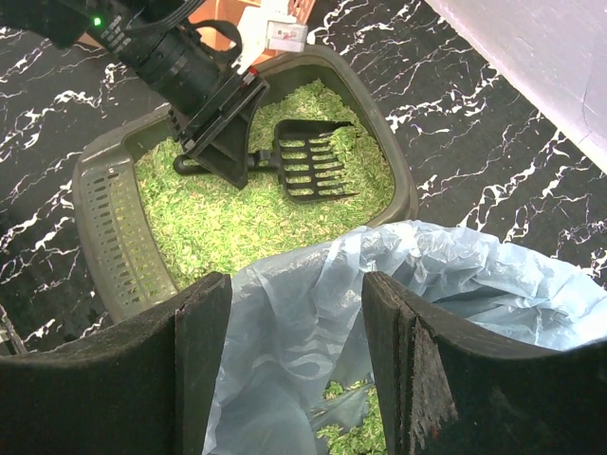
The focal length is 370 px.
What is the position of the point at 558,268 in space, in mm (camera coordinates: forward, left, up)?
(172, -119, -18)

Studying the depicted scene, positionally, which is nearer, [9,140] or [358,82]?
[358,82]

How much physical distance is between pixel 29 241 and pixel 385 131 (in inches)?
17.82

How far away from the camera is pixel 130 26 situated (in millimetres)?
279

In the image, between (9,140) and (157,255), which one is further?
(9,140)

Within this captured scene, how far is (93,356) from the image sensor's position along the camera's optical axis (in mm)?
72

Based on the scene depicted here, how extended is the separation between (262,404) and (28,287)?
0.37 meters

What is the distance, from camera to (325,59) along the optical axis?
39.1cm

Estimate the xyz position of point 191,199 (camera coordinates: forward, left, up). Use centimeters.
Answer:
(45.8, 13.9, 3.9)

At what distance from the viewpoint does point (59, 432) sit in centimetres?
6.2

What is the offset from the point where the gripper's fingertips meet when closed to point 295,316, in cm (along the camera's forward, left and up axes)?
(4.6, -0.3, -2.8)

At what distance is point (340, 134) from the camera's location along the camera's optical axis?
0.48 meters

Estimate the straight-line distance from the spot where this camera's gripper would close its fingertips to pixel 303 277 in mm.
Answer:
34

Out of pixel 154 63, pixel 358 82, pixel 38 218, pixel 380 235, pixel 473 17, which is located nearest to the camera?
pixel 380 235

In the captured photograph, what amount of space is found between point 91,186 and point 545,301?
0.42m

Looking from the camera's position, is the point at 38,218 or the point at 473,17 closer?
the point at 38,218

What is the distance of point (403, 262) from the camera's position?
0.19 m

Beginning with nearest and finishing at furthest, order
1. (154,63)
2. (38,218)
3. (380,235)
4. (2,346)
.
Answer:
(380,235)
(154,63)
(2,346)
(38,218)

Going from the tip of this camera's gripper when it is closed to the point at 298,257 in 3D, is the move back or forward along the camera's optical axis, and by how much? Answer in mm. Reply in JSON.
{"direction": "forward", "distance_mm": 32}

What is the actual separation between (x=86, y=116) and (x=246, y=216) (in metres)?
0.27

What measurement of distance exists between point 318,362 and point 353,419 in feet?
0.63

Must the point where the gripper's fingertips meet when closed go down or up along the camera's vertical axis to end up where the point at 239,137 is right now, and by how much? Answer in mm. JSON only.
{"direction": "up", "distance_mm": 111}

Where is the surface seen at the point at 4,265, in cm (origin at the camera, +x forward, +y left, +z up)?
(46.0, 37.4, -4.3)

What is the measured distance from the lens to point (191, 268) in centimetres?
41.2

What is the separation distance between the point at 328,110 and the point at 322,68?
64mm

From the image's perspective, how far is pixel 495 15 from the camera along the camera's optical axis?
0.49 metres

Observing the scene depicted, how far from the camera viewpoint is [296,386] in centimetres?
27.9
